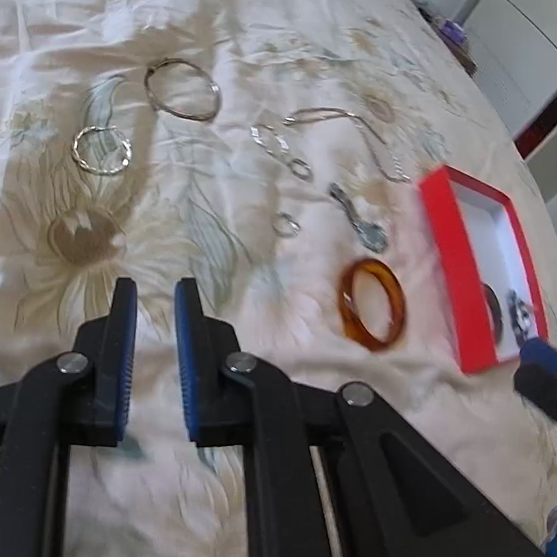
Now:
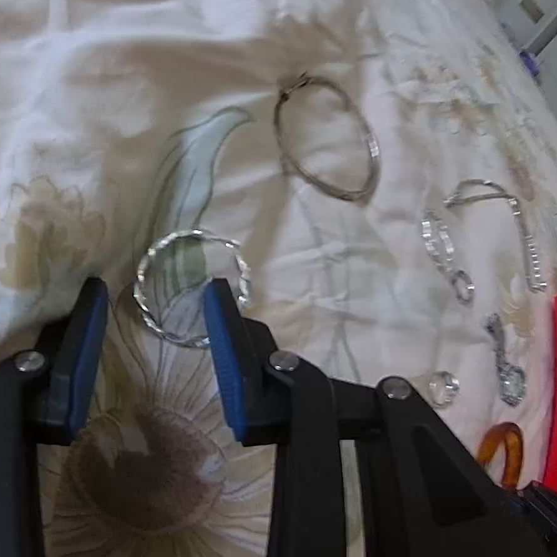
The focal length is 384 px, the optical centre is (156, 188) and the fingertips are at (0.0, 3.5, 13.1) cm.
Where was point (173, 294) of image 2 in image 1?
[103, 154]
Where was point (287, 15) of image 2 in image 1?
[150, 26]
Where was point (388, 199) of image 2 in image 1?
[225, 118]
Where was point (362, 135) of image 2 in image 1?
[210, 87]
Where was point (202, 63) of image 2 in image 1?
[99, 56]
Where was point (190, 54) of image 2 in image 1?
[91, 52]
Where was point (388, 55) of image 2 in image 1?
[241, 38]
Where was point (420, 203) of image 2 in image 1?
[251, 119]
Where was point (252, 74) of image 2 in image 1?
[128, 59]
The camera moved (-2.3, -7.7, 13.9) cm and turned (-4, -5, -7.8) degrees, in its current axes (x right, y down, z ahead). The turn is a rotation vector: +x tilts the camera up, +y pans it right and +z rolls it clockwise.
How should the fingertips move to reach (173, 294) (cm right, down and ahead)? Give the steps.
Same point in image 1: (103, 154)
Lens distortion: small
Without the rotation = (103, 154) rotated by (4, 5, 7.8) degrees = (143, 123)
Shift in y = 123 - 294 = -171 px
Pixels from centre = 123 - 188 = -65 px
Depth = (focal length * move down - pixels from centre * move ahead) / shift = (384 * (-7.7) - (-65) * 13.9) / (-171) = (-2956.8 - (-903.5)) / (-171) = -2053.3 / (-171) = 12.0 cm
Right of the camera = (x - centre x) * depth / focal length = (173 - 156) * 12.0 / 384 = 0.5 cm
Down from the camera = (y - centre y) * depth / focal length = (294 - 188) * 12.0 / 384 = 3.3 cm
Offset = (right, down, depth) - fingertips = (0.5, 3.3, 12.0) - (0.0, 3.5, 13.1) = (0.5, -0.2, -1.1) cm
If I closed now, would that point be between the fingertips? yes
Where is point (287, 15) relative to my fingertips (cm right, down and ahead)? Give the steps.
Same point in image 1: (150, 26)
Lens distortion: too large to triangulate
Depth by eye ~ 17.7 cm
Right of the camera ~ 6.8 cm
Down from the camera ~ -9.0 cm
Offset = (right, down, depth) - fingertips = (6.8, -9.0, 17.7) - (0.0, 3.5, 13.1) = (6.8, -12.5, 4.6) cm
If I closed now, would that point be between the fingertips? no
